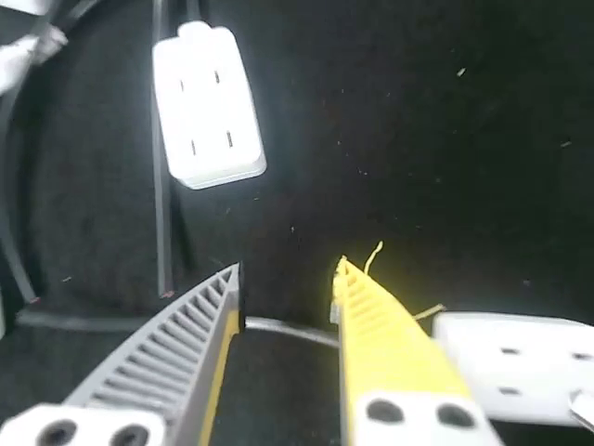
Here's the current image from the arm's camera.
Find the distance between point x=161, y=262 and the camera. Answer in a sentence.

It's about 6.2 inches away.

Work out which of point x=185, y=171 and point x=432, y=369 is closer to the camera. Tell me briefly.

Point x=432, y=369.

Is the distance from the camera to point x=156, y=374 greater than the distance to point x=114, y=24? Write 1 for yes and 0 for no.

0

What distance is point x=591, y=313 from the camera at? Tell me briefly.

Maybe 6.1 inches.

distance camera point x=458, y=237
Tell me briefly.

Approximately 6.3 inches.

